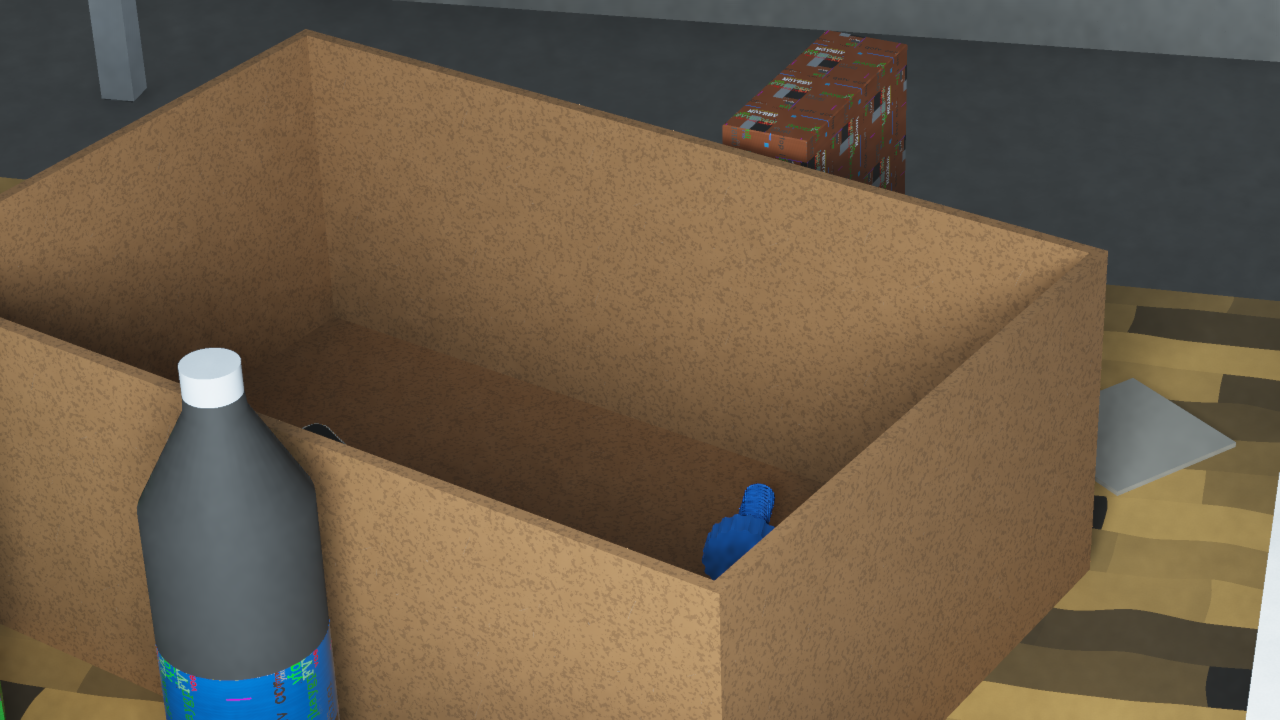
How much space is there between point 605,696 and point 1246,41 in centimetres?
285.4

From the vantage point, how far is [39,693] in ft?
5.53

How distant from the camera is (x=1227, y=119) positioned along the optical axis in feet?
12.95

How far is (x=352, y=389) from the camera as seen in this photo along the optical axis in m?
1.97

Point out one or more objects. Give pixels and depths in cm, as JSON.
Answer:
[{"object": "tile", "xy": [1148, 437], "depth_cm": 188.1}]

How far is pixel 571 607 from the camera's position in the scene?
1.44 meters

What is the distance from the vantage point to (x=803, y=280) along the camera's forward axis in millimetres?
1782

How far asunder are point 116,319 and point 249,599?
0.50 metres

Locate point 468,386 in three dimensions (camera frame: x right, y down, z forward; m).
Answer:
(-0.116, 0.018, 1.965)

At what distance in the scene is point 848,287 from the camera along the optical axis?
1763mm

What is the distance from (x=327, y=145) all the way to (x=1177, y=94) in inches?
89.16

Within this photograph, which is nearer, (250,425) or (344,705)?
(250,425)

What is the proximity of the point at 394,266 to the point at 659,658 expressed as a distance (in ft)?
2.10

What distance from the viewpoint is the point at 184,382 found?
1.38m

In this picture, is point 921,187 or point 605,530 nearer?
point 605,530

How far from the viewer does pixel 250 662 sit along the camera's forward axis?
142.8 centimetres

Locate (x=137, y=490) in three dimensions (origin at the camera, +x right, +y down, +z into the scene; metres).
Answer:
(-0.278, 0.072, 1.606)

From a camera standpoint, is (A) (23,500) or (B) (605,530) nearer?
(A) (23,500)
